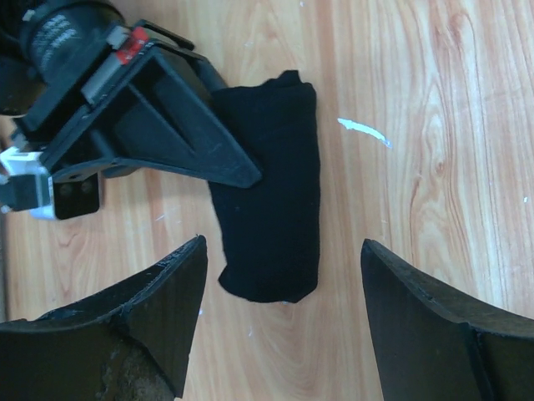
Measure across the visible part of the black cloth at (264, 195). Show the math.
Actual span ≈ 12.0 cm
Endpoints: (264, 83), (264, 302)
Span in pixels = 302 − 83 = 219 px
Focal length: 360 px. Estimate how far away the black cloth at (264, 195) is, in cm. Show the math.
Distance from the camera = focal length × actual span ÷ span in pixels = 360 × 12.0 ÷ 219 = 19.7 cm
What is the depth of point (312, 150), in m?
0.204
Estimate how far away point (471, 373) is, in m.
0.063
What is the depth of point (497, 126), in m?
0.175
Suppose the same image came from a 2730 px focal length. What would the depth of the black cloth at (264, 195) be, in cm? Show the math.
Distance from the camera = focal length × actual span ÷ span in pixels = 2730 × 12.0 ÷ 219 = 149.6 cm
